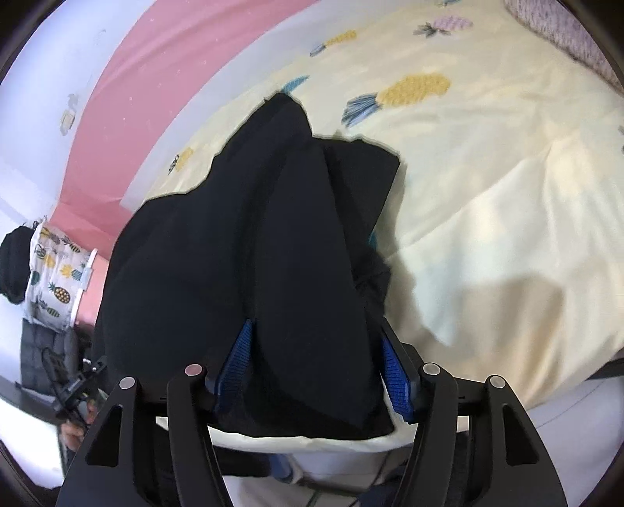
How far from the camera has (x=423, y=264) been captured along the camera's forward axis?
0.521 feet

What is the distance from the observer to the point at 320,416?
93 millimetres

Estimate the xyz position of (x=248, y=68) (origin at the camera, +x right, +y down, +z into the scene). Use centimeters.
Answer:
(-21.4, -67.9, 60.6)

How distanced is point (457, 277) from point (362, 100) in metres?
0.323

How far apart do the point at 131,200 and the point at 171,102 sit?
2.064 ft

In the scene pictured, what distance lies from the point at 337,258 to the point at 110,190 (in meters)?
1.408

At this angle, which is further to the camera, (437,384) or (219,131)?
(219,131)

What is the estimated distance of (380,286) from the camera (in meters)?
0.148

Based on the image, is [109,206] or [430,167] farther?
[109,206]

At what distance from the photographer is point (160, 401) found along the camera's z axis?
5.7 centimetres

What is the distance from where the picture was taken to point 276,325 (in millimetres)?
110

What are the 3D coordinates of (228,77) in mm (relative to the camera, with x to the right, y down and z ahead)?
(-289, -664, 622)

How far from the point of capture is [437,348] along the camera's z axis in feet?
0.426

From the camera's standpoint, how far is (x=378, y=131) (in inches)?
10.06

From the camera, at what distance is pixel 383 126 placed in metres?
0.254

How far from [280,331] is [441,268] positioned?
0.377 feet

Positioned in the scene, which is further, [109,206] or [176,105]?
[109,206]

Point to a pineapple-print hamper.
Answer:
(58,273)
